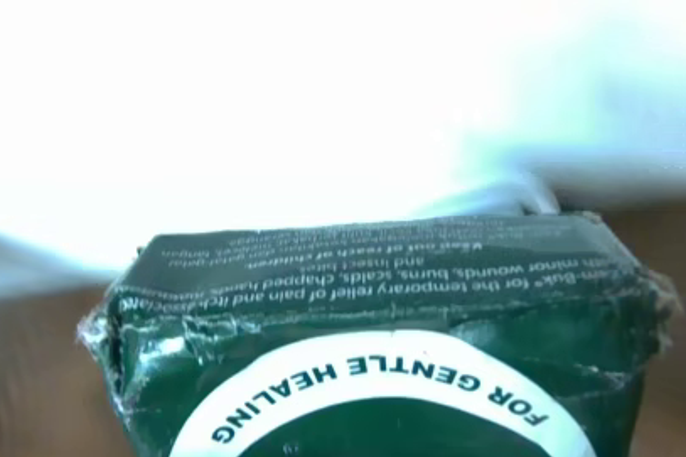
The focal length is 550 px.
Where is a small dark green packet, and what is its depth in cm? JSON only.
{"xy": [373, 373], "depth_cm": 6.2}
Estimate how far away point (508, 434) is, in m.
0.064
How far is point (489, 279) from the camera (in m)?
0.065
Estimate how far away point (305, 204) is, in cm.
33.9
